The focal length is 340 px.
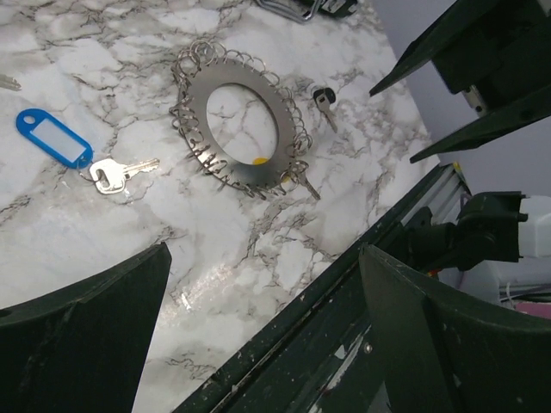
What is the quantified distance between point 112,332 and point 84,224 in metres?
0.154

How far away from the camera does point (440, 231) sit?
1.491 ft

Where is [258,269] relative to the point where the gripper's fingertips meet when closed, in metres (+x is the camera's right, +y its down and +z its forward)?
(-0.011, 0.036, 0.163)

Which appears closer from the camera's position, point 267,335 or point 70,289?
point 70,289

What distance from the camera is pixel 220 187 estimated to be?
0.303m

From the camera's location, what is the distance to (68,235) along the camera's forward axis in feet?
0.714

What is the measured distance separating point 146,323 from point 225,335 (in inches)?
6.47

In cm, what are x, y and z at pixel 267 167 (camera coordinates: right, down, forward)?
(-1.1, -4.4, 34.3)

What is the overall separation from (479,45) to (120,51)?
0.284 m

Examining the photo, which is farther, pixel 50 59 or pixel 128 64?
pixel 128 64

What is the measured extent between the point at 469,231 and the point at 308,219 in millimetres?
202

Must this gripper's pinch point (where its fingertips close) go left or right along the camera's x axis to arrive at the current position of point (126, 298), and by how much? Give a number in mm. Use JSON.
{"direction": "left", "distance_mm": 42}

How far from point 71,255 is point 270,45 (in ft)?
1.037

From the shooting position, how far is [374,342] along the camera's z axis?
39.3 centimetres

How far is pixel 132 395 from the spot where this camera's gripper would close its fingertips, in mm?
71

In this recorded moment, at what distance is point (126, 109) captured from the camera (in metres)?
0.263

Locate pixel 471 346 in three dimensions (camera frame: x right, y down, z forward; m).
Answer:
(0.037, 0.026, 0.063)

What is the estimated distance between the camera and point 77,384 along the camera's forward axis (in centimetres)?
8.1

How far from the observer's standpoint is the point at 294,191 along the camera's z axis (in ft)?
1.206

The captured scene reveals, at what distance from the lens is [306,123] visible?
41.0 centimetres

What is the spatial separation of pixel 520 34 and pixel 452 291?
247 mm

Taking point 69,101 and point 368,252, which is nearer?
point 368,252

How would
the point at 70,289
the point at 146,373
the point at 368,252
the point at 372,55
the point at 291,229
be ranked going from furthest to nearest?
the point at 372,55, the point at 291,229, the point at 146,373, the point at 368,252, the point at 70,289

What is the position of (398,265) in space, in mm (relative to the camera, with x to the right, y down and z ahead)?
(42, 19, 116)

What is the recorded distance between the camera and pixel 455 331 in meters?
0.070

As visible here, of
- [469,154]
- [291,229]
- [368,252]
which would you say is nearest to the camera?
[368,252]

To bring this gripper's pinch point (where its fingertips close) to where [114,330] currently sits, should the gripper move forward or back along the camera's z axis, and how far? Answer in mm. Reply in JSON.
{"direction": "back", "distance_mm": 50}
